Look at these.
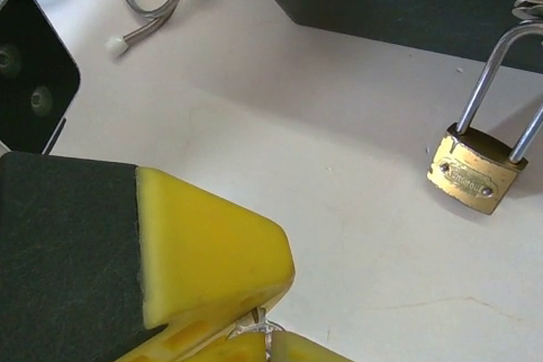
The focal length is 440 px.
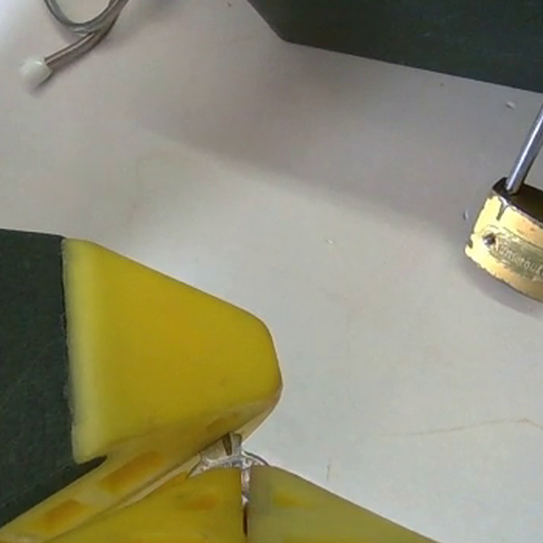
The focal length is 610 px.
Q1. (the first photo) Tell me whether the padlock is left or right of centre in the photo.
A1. right

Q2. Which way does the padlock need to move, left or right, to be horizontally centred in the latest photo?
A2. left

